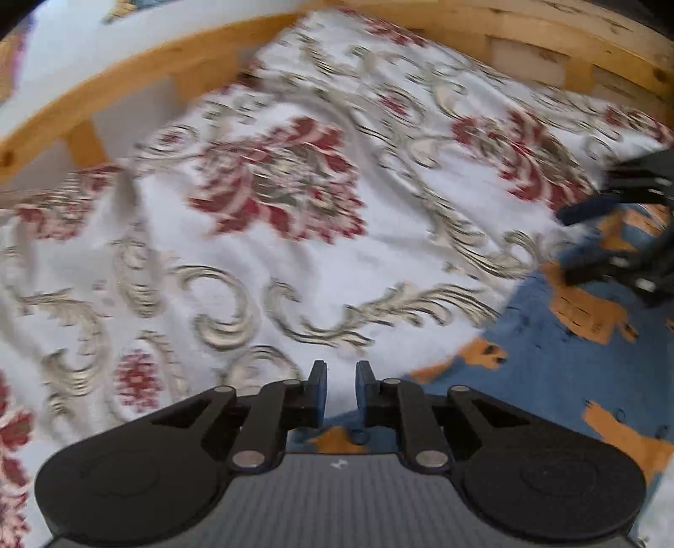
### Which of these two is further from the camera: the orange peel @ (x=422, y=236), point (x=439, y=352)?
not visible

